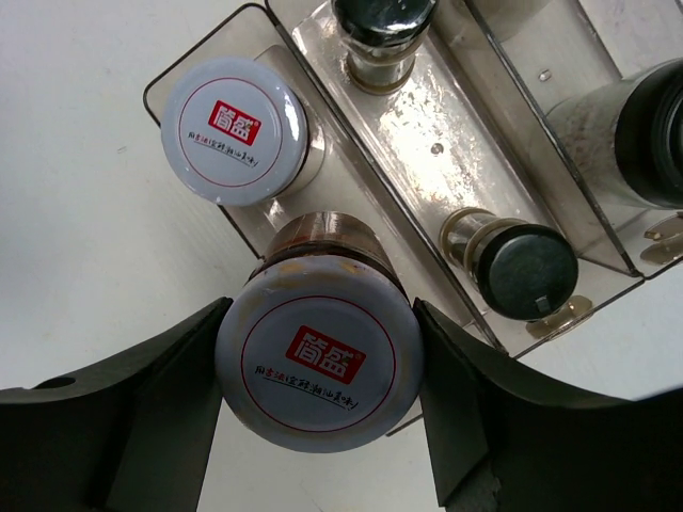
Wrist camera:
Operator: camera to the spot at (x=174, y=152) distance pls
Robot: Roughly 17.7 cm
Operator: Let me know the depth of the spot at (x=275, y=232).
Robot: Roughly 28.1 cm
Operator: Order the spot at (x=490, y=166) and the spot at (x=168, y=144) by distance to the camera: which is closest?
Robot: The spot at (x=168, y=144)
